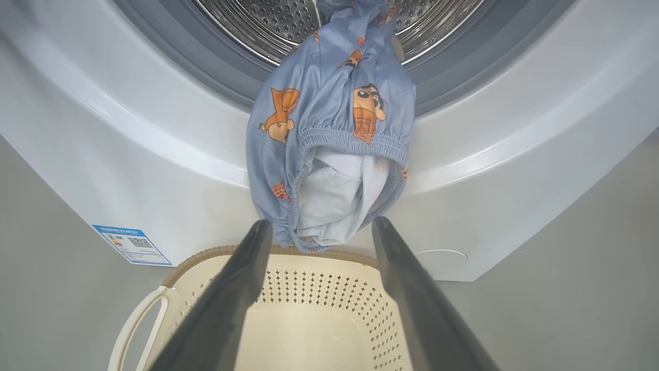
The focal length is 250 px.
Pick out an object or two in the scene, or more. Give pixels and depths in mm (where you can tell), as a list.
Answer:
- grey rubber ring [206, 77]
- steel drum [267, 21]
- small blue label [132, 244]: 355 mm

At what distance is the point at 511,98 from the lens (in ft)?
0.646

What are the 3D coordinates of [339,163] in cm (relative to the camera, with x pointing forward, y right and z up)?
(19.7, 0.9, 1.2)

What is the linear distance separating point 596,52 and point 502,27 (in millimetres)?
74

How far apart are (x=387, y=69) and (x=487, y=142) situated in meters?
0.112

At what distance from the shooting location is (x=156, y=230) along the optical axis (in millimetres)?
326

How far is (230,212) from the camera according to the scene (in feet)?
0.970

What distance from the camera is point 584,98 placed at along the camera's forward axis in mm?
182

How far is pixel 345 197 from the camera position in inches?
8.03

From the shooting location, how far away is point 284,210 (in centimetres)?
22.1

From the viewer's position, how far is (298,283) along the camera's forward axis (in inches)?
14.41

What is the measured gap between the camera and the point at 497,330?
389mm

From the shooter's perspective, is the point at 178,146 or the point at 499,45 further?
the point at 178,146

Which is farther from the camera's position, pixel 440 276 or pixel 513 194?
pixel 440 276

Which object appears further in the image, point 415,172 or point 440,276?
point 440,276

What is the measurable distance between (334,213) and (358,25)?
163 millimetres

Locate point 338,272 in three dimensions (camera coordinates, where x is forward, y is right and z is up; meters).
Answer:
(0.336, 0.015, -0.124)

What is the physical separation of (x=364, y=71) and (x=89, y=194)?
1.064 feet
